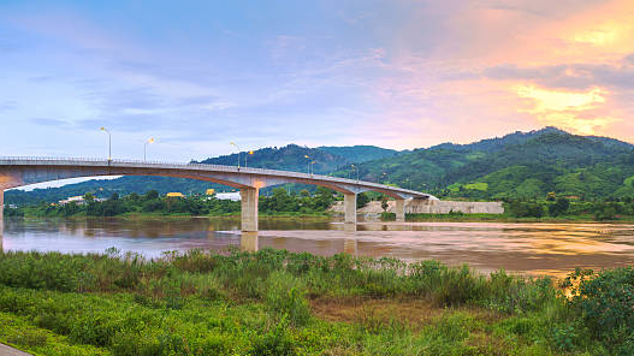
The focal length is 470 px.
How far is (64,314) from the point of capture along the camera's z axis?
9631 millimetres

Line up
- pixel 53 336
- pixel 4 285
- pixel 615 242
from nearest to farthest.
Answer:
pixel 53 336
pixel 4 285
pixel 615 242

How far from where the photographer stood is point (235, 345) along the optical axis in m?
7.62

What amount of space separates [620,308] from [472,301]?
456cm

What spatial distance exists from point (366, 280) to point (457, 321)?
5640mm

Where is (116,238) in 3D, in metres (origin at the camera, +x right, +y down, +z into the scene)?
(-20.61, 6.23, 48.61)

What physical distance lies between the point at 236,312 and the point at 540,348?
649 cm

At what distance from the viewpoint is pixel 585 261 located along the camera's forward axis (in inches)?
1088

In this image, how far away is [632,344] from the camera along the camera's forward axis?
795 cm

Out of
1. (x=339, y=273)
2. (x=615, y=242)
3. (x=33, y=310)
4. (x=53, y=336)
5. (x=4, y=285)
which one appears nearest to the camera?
(x=53, y=336)

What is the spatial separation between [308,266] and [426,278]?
4917 millimetres

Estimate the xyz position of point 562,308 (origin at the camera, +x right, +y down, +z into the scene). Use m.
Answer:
(5.56, 2.96, 10.76)

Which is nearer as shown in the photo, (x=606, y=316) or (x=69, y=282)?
(x=606, y=316)

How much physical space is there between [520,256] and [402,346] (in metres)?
25.0

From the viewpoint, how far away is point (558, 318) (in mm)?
10359

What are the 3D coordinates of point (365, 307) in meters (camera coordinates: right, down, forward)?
(1.26, 3.38, 12.43)

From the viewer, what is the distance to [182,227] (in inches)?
2749

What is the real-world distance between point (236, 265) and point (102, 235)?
139ft

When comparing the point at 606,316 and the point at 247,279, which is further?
the point at 247,279

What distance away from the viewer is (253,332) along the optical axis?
791 centimetres

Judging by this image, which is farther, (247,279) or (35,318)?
(247,279)

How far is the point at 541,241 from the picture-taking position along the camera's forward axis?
43987 millimetres

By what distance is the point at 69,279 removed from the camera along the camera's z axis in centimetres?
1377
